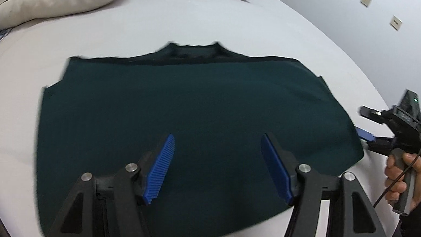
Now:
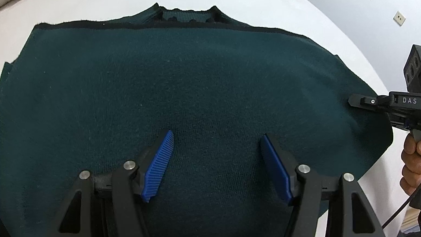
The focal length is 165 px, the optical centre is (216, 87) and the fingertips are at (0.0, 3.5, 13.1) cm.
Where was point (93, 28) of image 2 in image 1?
[121, 64]
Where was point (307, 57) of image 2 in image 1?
[296, 80]
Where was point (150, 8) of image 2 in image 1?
[166, 47]
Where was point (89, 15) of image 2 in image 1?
[115, 49]
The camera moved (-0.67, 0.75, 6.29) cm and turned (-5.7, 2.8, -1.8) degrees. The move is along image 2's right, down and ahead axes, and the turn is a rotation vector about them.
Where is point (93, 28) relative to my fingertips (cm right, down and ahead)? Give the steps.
In image 1: (121, 64)
Lens distortion: too large to triangulate
Estimated depth ≈ 15.3 cm
Right of the camera ≈ -15.3 cm
Down from the camera ≈ -7.4 cm
From the fingertips = (right, down, depth) − fingertips = (-15.3, -7.4, 15.3) − (0.0, 3.5, 13.1) = (-15.3, -10.9, 2.2) cm
Between the fingers? no
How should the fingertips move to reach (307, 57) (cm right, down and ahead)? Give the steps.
In image 1: (296, 80)
Lens distortion: too large to triangulate
Estimated depth ≈ 20.6 cm
Right of the camera ≈ 12.9 cm
Down from the camera ≈ -4.3 cm
From the fingertips = (right, down, depth) − fingertips = (12.9, -4.3, 20.6) − (0.0, 3.5, 13.1) = (12.9, -7.8, 7.5) cm
Between the fingers? no
